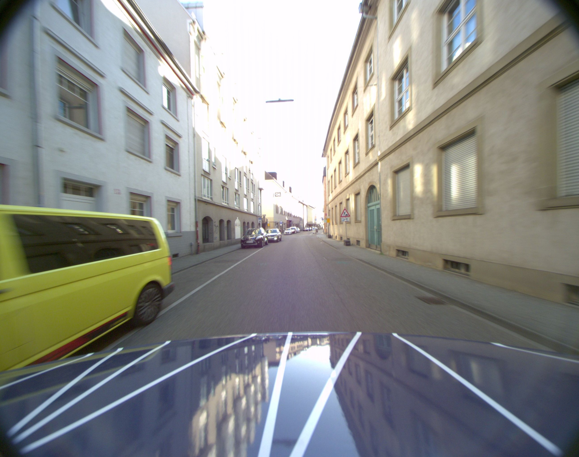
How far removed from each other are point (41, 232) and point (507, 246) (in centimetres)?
774

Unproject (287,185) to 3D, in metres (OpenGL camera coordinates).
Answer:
(-0.96, 14.40, -64.51)

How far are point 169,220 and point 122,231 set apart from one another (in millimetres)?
8295

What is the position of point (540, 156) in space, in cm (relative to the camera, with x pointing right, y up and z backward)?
(467, 138, -380)

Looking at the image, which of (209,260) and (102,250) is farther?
(209,260)

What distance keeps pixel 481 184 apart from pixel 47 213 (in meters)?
10.6

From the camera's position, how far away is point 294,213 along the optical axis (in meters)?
71.9

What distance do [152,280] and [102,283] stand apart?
993 mm

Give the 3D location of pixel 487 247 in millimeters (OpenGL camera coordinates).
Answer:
(4732, -392, -4873)

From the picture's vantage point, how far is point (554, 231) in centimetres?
364

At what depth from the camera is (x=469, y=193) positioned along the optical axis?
5.51 meters

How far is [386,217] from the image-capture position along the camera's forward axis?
9.95 m

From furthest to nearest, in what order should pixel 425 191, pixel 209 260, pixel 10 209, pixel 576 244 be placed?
pixel 209 260
pixel 425 191
pixel 10 209
pixel 576 244

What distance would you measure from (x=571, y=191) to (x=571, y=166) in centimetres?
44

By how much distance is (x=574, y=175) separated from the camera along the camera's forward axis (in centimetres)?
349

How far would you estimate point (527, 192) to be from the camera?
4.03 m

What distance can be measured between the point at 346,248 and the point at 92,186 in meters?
14.2

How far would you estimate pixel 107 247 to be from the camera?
2.79 meters

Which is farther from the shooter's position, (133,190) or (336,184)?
(336,184)

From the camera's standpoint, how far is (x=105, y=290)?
269cm

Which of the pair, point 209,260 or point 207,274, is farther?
point 209,260

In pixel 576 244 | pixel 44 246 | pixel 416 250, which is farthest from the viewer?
pixel 416 250

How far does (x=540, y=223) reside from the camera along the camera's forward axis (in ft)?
12.6
